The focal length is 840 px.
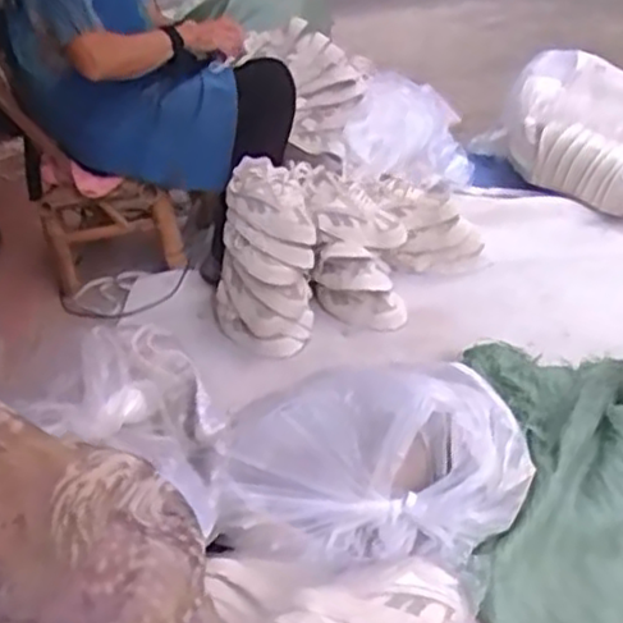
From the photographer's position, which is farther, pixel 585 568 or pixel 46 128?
pixel 46 128

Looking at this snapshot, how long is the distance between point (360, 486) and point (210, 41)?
3.492ft

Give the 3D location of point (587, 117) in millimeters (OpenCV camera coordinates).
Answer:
(624, -440, 1949)

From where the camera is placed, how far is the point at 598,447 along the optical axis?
115.1cm

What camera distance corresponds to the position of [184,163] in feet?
5.33

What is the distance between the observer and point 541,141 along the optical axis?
1885mm

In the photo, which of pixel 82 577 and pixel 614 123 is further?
pixel 614 123

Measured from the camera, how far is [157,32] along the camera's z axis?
5.063 feet

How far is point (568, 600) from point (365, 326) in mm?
686

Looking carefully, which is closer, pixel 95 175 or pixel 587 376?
pixel 587 376

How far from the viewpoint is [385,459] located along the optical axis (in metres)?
0.87

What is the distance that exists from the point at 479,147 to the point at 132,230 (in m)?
0.98

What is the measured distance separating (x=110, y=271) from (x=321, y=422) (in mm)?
1006

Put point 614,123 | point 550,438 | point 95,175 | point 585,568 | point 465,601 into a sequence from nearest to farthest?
point 465,601, point 585,568, point 550,438, point 95,175, point 614,123

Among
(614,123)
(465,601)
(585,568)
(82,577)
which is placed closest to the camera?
(82,577)

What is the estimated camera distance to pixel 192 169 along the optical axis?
1626mm

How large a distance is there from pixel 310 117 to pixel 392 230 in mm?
328

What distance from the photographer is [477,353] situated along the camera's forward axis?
4.320ft

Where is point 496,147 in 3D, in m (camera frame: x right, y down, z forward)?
(0.479, -0.424, 2.214)

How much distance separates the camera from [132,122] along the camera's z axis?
1601 millimetres

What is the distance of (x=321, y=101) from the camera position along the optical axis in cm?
174.5

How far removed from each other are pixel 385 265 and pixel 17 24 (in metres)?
0.84

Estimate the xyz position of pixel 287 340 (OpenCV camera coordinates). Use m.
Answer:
(-0.043, 0.052, 1.466)
